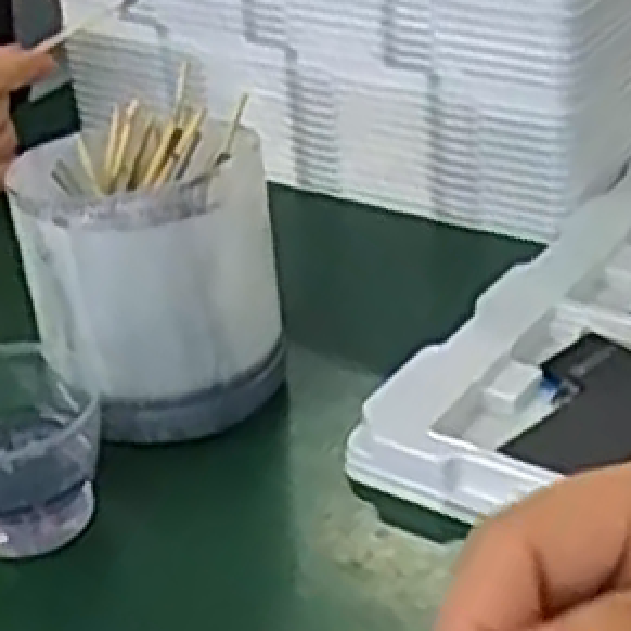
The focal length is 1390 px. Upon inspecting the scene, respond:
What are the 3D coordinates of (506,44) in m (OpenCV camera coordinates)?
(0.079, -0.112, 0.576)

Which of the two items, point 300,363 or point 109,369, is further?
point 300,363

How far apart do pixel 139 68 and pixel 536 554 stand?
1.647ft

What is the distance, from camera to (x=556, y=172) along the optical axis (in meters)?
0.592

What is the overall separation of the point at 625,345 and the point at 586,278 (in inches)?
1.74

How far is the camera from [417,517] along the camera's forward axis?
46.0cm

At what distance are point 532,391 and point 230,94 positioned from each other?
252 mm

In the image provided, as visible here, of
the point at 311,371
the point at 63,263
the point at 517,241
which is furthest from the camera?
the point at 517,241

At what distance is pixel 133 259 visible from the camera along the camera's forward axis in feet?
1.533

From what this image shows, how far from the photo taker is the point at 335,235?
659 millimetres

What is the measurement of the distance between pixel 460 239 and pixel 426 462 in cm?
19.1

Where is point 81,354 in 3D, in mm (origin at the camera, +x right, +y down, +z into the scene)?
(-80, 14, 482)

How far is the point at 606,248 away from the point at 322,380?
131 mm

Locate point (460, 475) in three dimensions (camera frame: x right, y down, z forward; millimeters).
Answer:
(48, 53, 457)

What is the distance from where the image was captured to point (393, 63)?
612mm

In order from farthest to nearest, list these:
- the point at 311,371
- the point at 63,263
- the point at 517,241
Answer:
the point at 517,241 → the point at 311,371 → the point at 63,263

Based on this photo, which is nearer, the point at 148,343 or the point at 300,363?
the point at 148,343

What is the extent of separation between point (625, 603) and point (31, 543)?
27.6 cm

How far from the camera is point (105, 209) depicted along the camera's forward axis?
452mm

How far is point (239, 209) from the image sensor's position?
0.476 m

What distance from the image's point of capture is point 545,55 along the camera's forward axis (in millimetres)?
568

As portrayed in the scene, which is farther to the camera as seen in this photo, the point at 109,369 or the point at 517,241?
the point at 517,241

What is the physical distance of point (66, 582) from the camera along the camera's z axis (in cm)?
48.9
